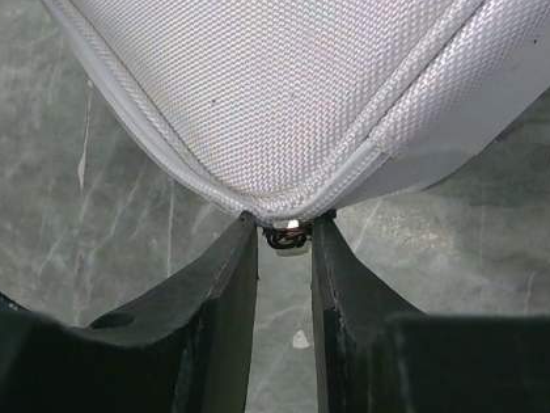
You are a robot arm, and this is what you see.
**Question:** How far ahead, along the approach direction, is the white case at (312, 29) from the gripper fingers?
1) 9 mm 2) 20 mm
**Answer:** 2

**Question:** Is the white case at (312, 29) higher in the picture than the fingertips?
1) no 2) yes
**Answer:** 2

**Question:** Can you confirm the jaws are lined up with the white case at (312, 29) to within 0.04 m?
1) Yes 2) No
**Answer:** 2

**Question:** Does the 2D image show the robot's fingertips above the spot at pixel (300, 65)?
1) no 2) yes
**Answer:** 1

